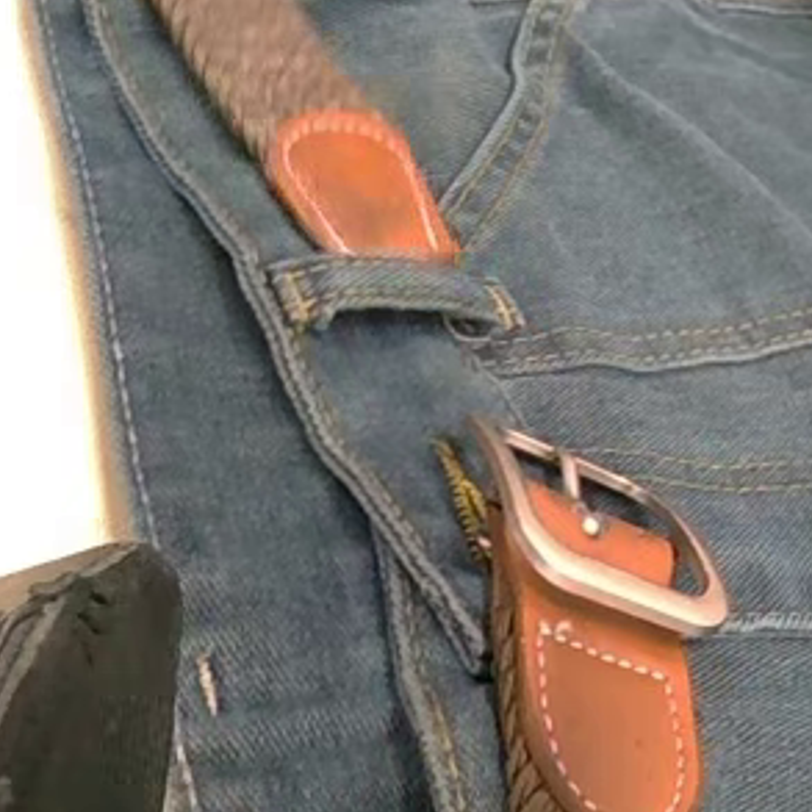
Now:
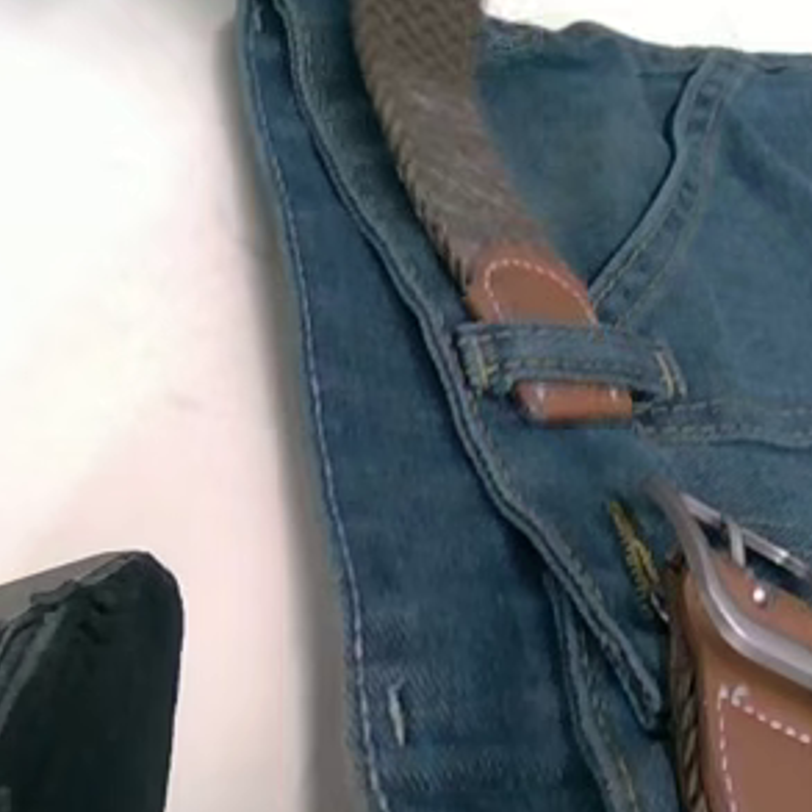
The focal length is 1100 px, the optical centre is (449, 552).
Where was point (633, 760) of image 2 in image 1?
[451, 708]
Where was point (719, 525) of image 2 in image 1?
[552, 457]
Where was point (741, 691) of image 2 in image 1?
[565, 626]
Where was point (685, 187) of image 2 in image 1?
[523, 118]
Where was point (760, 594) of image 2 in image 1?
[592, 525]
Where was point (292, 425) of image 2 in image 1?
[102, 393]
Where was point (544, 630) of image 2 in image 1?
[370, 582]
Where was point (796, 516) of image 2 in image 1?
[644, 442]
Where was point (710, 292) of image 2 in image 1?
[552, 222]
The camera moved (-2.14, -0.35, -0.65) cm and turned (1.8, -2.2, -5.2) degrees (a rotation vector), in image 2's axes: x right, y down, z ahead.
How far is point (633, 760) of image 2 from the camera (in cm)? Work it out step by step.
Match in image 1: (451, 708)
Lens distortion: small
Corrected for the turn = (451, 708) rotated by (-1.8, 2.2, 5.2) degrees = (478, 745)
Parallax in x = 478 - 633 = -155 px
Pixels from centre = 478 - 449 = 29 px
Depth = (focal length * move right - pixels from centre * move ahead) / parallax = (1100 * (-2.14) - 29 * (-0.65)) / (-155) = (-2354 - (-18.85)) / (-155) = -2335.15 / (-155) = 15.1 cm
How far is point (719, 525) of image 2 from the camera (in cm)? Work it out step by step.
Match in image 1: (552, 457)
Lens distortion: small
Corrected for the turn = (552, 457) rotated by (-1.8, 2.2, 5.2) degrees = (601, 503)
Parallax in x = 601 - 719 = -118 px
Pixels from centre = 601 - 449 = 152 px
Depth = (focal length * move right - pixels from centre * move ahead) / parallax = (1100 * (-2.14) - 152 * (-0.65)) / (-118) = (-2354 - (-98.8)) / (-118) = -2255.2 / (-118) = 19.1 cm
